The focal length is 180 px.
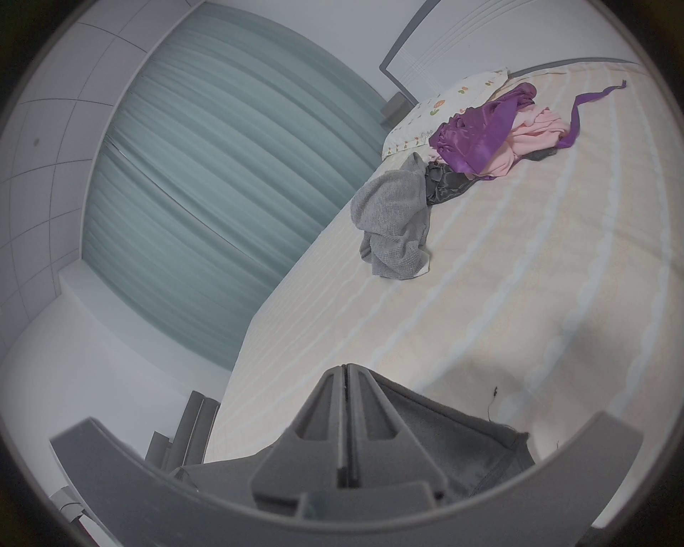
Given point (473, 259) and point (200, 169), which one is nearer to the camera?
point (473, 259)

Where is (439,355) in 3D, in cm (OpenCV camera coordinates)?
(10.7, 8.9, 17.7)

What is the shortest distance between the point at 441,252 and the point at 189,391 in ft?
8.666

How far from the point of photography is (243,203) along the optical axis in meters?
1.254

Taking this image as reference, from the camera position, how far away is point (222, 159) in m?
1.068

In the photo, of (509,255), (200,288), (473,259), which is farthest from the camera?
(200,288)

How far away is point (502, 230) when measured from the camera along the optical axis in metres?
0.190

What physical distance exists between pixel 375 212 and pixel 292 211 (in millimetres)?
1188

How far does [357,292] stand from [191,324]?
2.185 meters

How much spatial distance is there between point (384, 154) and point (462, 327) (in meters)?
1.149

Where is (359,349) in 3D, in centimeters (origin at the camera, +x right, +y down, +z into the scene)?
(2.9, 12.0, 28.0)

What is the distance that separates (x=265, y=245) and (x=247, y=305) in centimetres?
65.1

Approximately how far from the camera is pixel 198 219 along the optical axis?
1225 millimetres

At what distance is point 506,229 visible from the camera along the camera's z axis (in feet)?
0.609

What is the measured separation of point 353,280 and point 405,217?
191mm

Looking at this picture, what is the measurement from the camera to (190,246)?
1319 mm

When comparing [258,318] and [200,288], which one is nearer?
[258,318]

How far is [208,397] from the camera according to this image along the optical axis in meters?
1.601

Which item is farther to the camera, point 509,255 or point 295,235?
point 295,235

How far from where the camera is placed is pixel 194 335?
1723 millimetres

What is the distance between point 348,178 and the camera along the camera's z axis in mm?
1339

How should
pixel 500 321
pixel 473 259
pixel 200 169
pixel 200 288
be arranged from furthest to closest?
pixel 200 288
pixel 200 169
pixel 473 259
pixel 500 321

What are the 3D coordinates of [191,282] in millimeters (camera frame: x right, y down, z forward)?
(-1447, 84, 1466)
